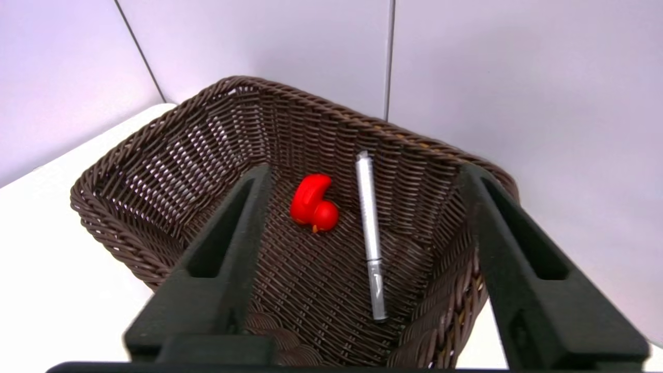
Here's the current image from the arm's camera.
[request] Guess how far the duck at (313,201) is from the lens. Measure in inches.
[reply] 12 inches
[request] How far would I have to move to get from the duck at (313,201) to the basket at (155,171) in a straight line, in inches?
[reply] 6 inches
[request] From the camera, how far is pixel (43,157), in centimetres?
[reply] 44 centimetres
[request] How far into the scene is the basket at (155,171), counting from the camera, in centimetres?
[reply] 31 centimetres
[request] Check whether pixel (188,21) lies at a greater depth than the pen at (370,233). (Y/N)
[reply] Y
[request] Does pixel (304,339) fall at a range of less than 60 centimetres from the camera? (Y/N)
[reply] Y
